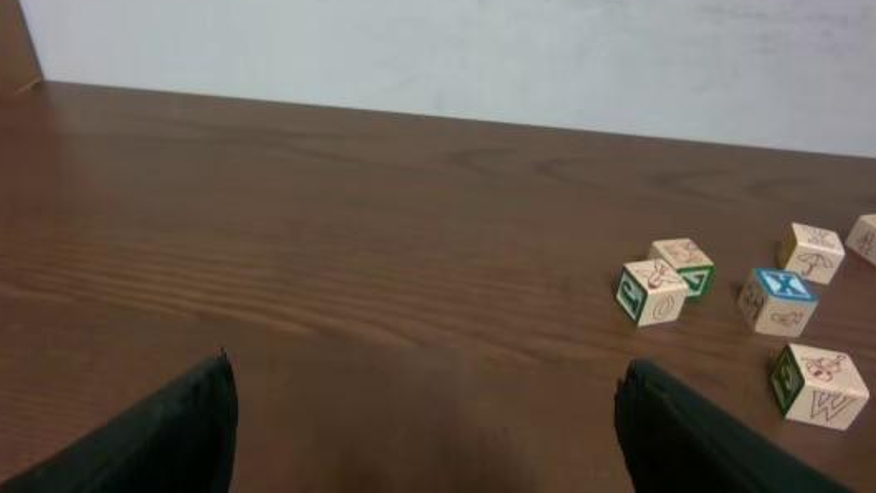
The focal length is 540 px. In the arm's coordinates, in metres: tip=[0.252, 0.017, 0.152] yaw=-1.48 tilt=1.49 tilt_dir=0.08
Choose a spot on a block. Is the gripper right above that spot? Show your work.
Block: pixel (815, 379)
Where the gripper would land: below the image
Error right in the image ~ 0.209 m
Error up in the image ~ 0.122 m
Image right, in the arm's axes = (cos(yaw), sin(yaw)) = (cos(-1.48), sin(-1.48)) = (0.091, -0.996)
Image up, in the arm's axes = (-sin(yaw), cos(yaw)) = (0.996, 0.091)
Move = error right * image right + error up * image up = 0.209 * (0.091, -0.996) + 0.122 * (0.996, 0.091) = (0.141, -0.197) m
New position = tip + move = (0.252, 0.017) + (0.141, -0.197) = (0.393, -0.180) m
Distance to move = sqrt(0.141**2 + (-0.197)**2) = 0.242 m
Lined up (within 0.02 m)? 0.242 >= 0.02, so no
